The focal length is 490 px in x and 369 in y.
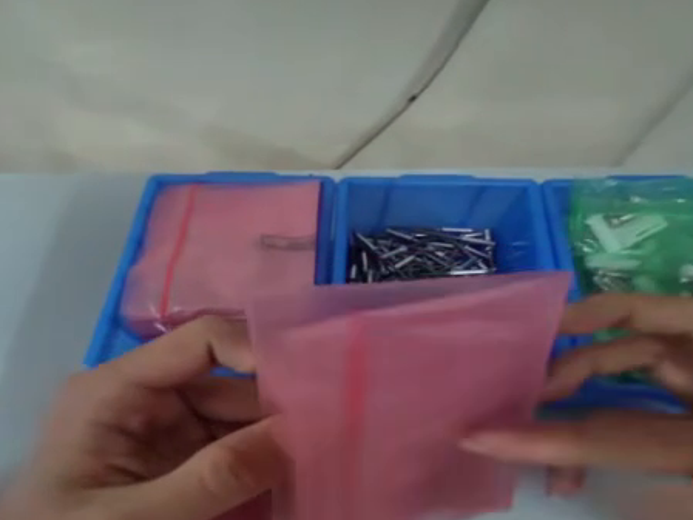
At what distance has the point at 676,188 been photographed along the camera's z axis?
0.265 m

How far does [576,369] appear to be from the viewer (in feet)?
0.549

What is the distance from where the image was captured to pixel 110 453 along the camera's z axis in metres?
0.112

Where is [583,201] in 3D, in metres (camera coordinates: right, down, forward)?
(0.108, -0.033, 0.260)

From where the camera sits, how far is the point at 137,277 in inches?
8.19

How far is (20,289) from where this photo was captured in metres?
0.261

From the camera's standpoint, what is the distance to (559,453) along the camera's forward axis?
11.7 cm

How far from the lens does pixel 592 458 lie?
11.5 centimetres

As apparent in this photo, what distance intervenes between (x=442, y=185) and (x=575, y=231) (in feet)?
0.226

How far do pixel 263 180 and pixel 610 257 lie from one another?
0.170m

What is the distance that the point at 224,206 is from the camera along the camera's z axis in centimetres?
24.8

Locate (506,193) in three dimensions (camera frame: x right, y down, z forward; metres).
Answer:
(0.078, -0.041, 0.274)

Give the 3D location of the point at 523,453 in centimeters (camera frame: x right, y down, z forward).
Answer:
(4.5, 6.5, 12.0)

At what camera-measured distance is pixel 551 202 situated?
0.851 ft
